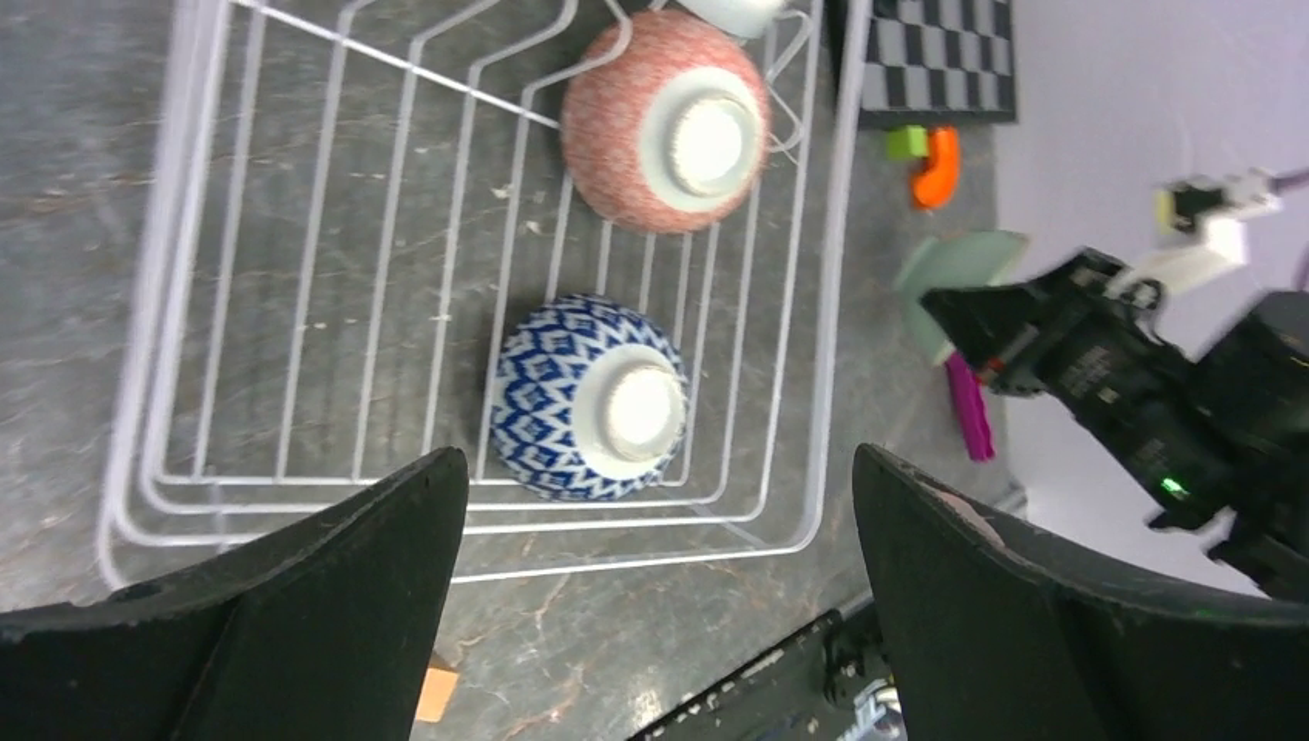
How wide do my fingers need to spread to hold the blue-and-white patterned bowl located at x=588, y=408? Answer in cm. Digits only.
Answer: 10
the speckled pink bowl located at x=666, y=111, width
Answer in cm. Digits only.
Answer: 11
